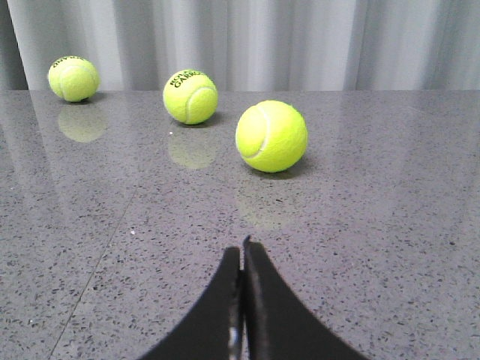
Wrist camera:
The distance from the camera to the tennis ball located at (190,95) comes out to 443 millimetres.
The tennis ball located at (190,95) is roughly 67 millimetres across.
